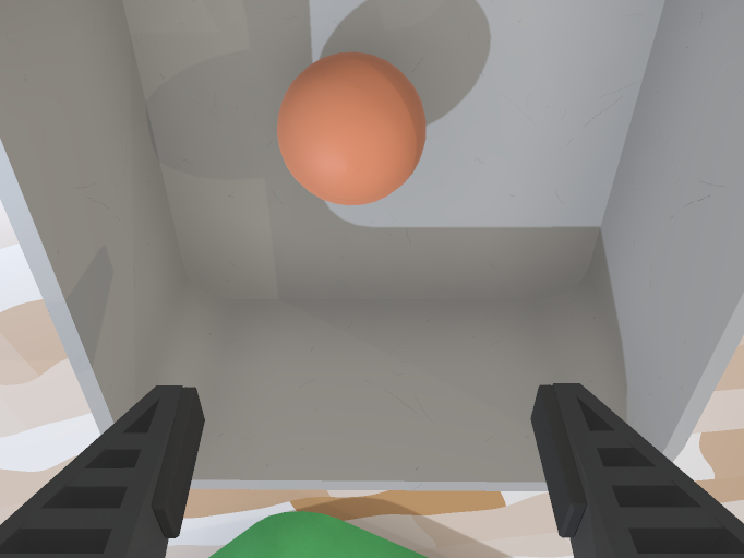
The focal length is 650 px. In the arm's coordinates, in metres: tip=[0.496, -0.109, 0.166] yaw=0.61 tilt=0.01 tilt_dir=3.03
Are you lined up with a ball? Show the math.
Ball: at (351, 128)
Where the gripper would land: (366, 161)
Error right in the picture ≈ -0.004 m
Error up in the picture ≈ 0.009 m
Picture right, in the arm's axes = (cos(yaw), sin(yaw)) = (cos(0.61), sin(0.61)) = (0.820, 0.573)
Picture up, in the arm's axes = (-sin(yaw), cos(yaw)) = (-0.573, 0.820)
Move = error right · picture right + error up · picture up = -0.004 · (0.820, 0.573) + 0.009 · (-0.573, 0.820) = (-0.008, 0.005) m
Goal = tip + move = (0.496, -0.109) + (-0.008, 0.005) = (0.488, -0.104) m
Distance to move = √((-0.008)² + 0.005²) = 0.009 m
Lined up (within 0.02 m)? 0.009 < 0.02, so yes
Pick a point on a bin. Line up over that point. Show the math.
Bin: at (404, 294)
Where the gripper would land: (366, 161)
Error right in the picture ≈ 0.015 m
Error up in the picture ≈ -0.084 m
Picture right, in the arm's axes = (cos(yaw), sin(yaw)) = (cos(0.61), sin(0.61)) = (0.820, 0.573)
Picture up, in the arm's axes = (-sin(yaw), cos(yaw)) = (-0.573, 0.820)
Move = error right · picture right + error up · picture up = 0.015 · (0.820, 0.573) + (-0.084) · (-0.573, 0.820) = (0.060, -0.060) m
Goal = tip + move = (0.496, -0.109) + (0.060, -0.060) = (0.556, -0.169) m
Distance to move = √(0.060² + (-0.060)²) = 0.085 m
Lined up before the move (within 0.02 m)? 0.085 ≥ 0.02, so no
